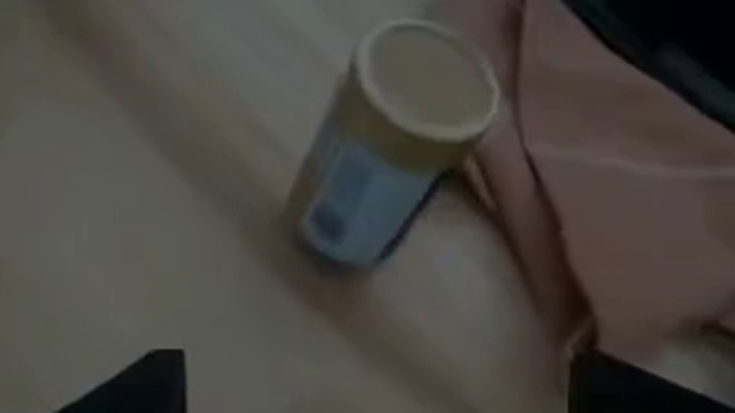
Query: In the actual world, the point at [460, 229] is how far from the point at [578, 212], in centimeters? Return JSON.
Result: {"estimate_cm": 6.0}
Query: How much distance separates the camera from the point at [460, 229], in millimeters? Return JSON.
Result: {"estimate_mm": 420}
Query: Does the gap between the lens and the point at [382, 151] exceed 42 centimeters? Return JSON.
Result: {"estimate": false}
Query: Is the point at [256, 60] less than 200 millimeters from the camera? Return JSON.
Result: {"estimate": false}
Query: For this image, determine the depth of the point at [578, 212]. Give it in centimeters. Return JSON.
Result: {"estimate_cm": 41.4}
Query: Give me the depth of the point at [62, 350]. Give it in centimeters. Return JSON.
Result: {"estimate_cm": 31.7}
